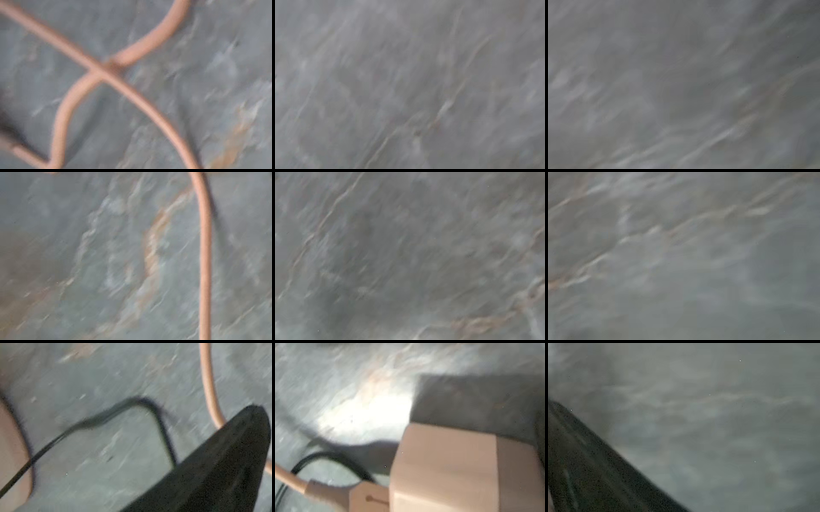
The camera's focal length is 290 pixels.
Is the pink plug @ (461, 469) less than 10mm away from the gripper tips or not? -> no
